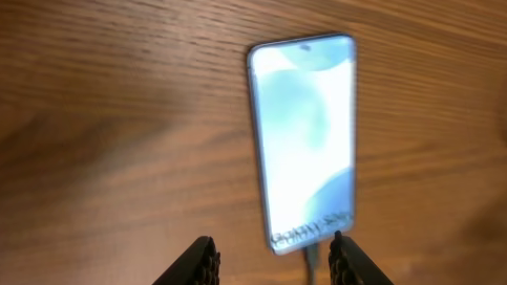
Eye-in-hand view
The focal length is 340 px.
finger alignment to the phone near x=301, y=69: Right: 2.4 cm; up: 1.5 cm
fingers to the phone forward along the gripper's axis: 14.0 cm
